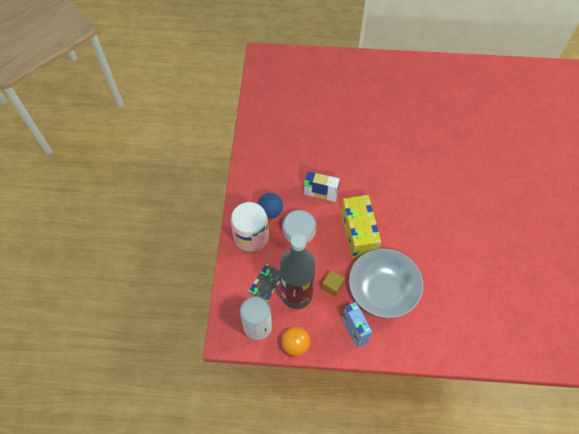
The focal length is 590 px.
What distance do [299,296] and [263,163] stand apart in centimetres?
43.1

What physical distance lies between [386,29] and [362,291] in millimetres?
1315

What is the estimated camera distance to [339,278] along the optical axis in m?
1.40

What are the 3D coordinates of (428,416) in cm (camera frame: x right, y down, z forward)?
(48.2, 69.3, 204.5)

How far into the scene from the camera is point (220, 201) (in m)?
2.45

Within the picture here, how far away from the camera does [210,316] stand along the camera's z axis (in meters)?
1.39

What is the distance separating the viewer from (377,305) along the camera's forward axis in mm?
1400

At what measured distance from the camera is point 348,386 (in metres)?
2.09

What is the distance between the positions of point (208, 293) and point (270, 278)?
874mm

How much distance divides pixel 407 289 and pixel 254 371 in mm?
901

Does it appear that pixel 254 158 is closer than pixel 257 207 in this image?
No

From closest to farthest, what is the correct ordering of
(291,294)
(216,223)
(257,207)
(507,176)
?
(291,294)
(257,207)
(507,176)
(216,223)

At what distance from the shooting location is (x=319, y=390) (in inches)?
82.17

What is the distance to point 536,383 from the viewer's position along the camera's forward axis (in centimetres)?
132.7

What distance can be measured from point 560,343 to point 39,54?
2.00 m

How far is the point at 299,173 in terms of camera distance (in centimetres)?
157.9

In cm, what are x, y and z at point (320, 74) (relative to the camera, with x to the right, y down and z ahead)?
(9.1, -42.1, 174.0)

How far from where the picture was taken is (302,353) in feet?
4.33

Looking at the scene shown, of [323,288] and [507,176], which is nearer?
[323,288]

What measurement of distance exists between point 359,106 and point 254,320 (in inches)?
28.98

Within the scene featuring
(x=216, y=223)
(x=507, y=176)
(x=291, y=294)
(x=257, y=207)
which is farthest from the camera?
(x=216, y=223)

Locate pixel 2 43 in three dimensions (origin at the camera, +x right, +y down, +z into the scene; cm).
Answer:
(-109.3, -66.0, 224.2)

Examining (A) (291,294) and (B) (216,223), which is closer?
(A) (291,294)
